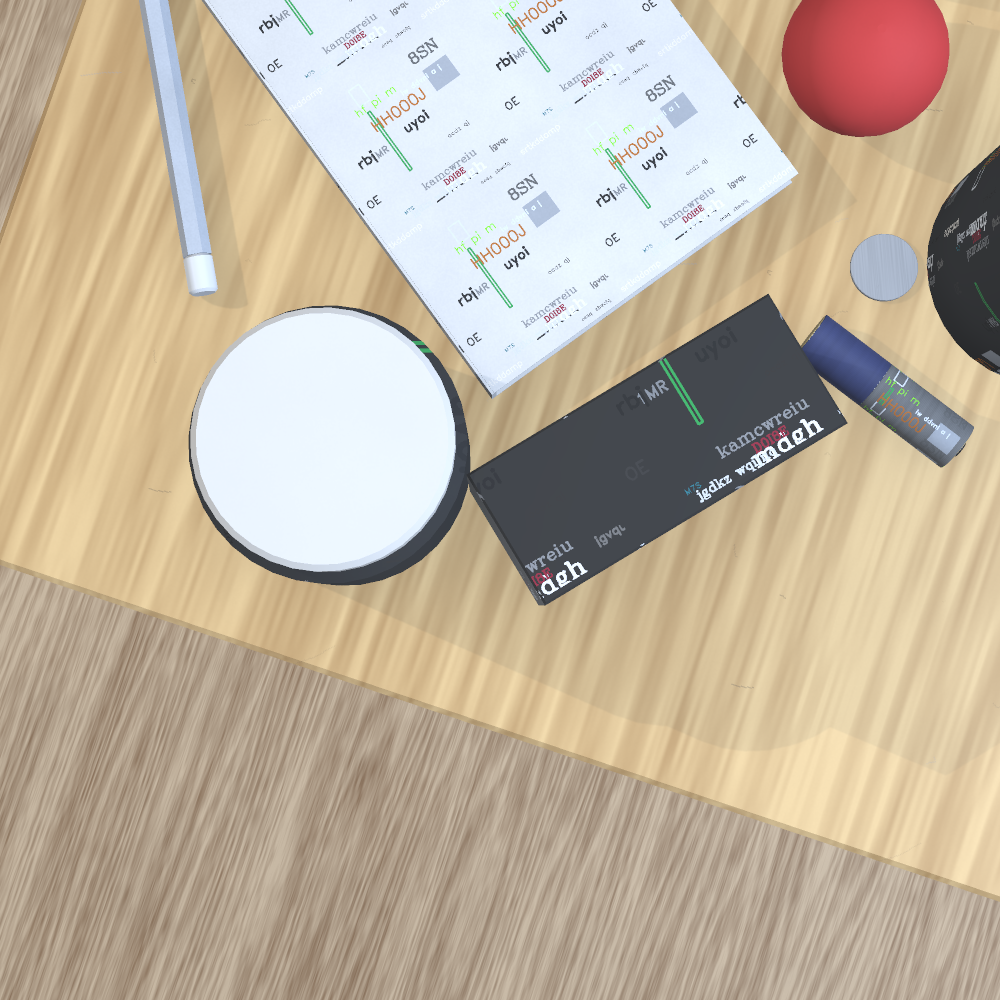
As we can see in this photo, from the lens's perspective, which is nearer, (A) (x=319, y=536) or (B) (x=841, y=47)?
(A) (x=319, y=536)

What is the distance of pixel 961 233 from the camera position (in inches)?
24.41

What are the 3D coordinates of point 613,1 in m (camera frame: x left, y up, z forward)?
(-0.040, 0.175, 0.665)

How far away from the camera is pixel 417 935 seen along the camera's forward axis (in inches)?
50.92

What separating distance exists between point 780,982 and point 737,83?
2.577 feet

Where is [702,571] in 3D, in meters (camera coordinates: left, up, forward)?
(-0.072, -0.025, 0.670)

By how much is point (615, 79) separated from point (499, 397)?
0.12 m

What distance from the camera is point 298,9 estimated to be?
0.67m

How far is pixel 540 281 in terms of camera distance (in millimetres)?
660

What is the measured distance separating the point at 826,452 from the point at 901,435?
0.03 meters

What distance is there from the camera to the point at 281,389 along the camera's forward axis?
0.57 m

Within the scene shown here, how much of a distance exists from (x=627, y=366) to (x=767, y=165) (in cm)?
8.5

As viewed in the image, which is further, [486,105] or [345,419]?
[486,105]

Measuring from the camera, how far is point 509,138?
2.173 feet

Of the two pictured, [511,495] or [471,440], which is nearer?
[511,495]

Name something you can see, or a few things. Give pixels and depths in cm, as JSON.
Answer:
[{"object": "box", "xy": [654, 450], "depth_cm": 58.0}, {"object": "coin", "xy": [883, 267], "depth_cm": 67.3}]

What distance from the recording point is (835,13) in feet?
2.06

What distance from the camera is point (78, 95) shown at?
67.8 cm
